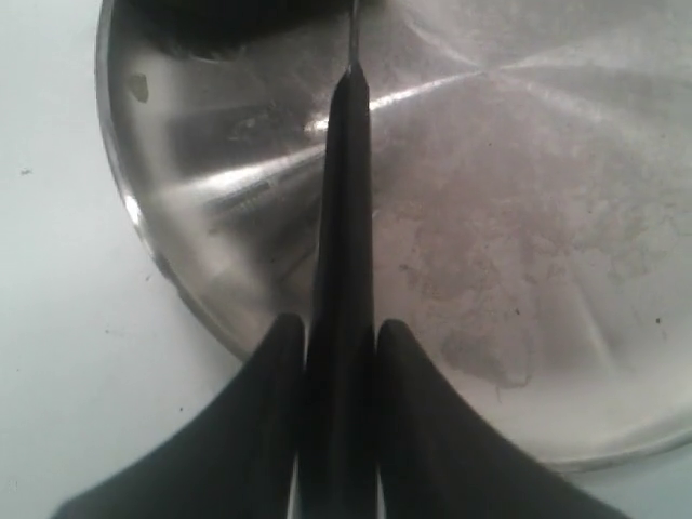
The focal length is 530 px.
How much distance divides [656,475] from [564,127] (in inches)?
4.57

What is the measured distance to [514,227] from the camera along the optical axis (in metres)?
0.183

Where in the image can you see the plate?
(497,216)

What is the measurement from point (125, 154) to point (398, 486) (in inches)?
5.84

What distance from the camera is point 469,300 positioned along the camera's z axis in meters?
0.176

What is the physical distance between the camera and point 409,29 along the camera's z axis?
0.664ft

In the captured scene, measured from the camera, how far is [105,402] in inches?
6.32

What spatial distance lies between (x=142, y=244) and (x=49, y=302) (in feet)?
0.107

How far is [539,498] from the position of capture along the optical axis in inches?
2.39

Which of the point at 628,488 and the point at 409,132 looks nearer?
the point at 628,488

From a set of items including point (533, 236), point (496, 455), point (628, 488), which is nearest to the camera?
point (496, 455)

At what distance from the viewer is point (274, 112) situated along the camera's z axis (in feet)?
0.627

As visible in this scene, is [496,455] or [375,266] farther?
[375,266]

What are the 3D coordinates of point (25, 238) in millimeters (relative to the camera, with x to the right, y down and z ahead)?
(-104, 0, 176)

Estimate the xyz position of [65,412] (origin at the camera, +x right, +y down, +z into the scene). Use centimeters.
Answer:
(-8.3, 5.2, 15.9)

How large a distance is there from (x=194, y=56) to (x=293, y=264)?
0.085 metres

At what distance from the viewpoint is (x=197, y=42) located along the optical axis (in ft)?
0.633

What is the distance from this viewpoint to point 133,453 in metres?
0.157
